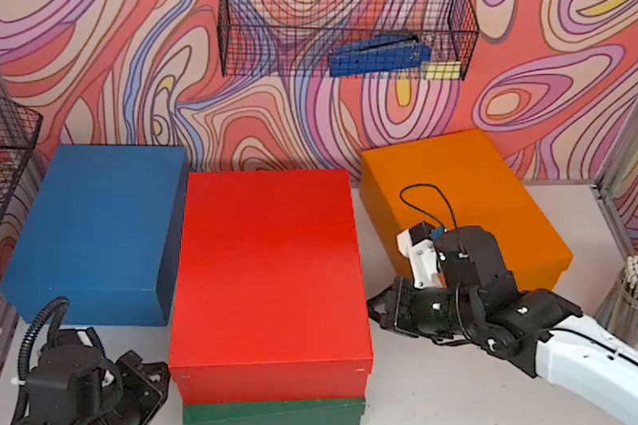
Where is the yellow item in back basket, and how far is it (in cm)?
(435, 70), 85.7 cm
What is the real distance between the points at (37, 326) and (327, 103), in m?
0.74
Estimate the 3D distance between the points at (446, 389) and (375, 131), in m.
0.52
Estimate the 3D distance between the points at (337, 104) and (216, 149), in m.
0.26
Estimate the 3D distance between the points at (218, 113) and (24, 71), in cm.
34.8
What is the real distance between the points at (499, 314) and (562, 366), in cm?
8.1
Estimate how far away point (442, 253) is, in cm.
64.6
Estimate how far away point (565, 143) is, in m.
1.20
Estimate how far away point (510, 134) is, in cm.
117.2
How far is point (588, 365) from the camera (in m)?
0.53
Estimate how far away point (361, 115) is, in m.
1.15
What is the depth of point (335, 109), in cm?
113.6
